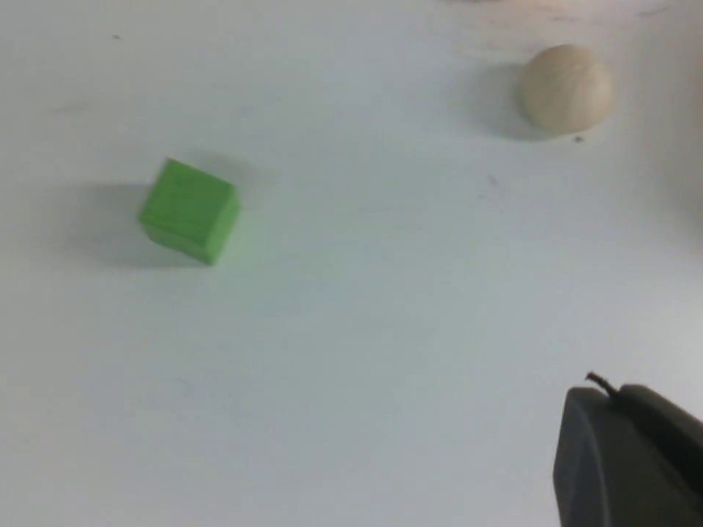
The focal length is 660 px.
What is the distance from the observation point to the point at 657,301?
0.359m

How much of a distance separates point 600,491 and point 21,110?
13.73 inches

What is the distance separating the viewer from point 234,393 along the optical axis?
0.317m

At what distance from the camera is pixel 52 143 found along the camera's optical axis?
0.344 meters

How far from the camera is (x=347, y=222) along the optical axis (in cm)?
35.2

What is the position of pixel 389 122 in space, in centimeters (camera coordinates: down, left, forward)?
(-8.0, -2.2, 37.6)

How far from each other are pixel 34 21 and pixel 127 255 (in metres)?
0.147

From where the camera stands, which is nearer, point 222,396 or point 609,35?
point 222,396

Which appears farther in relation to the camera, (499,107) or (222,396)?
(499,107)

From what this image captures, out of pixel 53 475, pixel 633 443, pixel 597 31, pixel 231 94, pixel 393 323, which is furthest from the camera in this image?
pixel 597 31

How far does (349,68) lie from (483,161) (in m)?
0.094

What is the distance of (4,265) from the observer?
1.055 feet

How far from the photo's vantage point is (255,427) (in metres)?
0.313

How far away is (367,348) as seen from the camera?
331mm

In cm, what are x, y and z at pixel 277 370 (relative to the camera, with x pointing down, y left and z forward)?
(5.3, 3.6, 32.3)

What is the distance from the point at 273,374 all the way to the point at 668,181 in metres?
0.254

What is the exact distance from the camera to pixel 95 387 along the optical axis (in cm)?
31.0

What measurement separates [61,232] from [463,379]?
21.4 centimetres

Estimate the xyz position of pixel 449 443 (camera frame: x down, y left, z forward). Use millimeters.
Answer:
(87, -47, 320)

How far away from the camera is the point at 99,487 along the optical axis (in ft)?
0.969

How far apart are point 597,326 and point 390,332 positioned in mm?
111

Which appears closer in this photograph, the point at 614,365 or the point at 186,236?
the point at 186,236

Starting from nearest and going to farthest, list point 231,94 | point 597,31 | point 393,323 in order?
point 393,323 < point 231,94 < point 597,31
